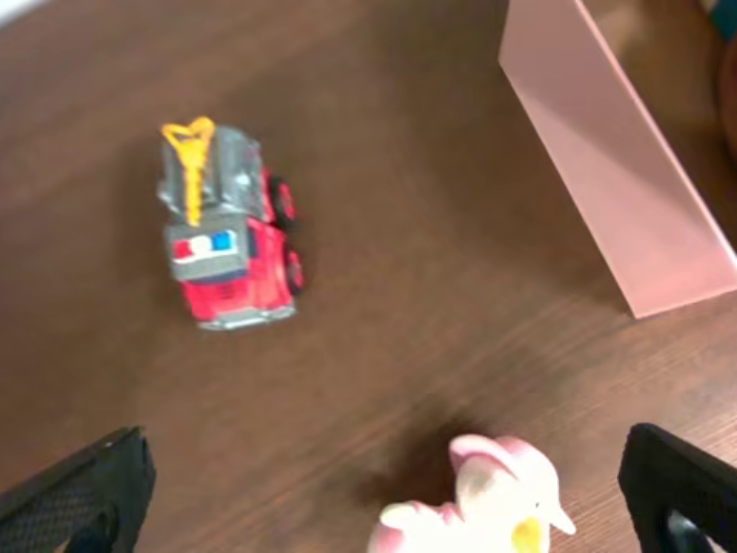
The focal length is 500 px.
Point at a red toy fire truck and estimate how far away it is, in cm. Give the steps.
Location: (237, 268)
Opposite edges: (217, 126), (243, 325)
Size in pixels = sqrt((243 - 217)^2 + (325 - 126)^2) = 201 px
True size: about 10.8 cm
Distance = focal length * true size / size in pixels = 500 * 10.8 / 201 = 26.9 cm
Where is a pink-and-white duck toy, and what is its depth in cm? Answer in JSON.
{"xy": [505, 509], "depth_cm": 22.8}
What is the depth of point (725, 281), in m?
0.193
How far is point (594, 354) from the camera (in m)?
0.283
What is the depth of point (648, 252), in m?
0.242
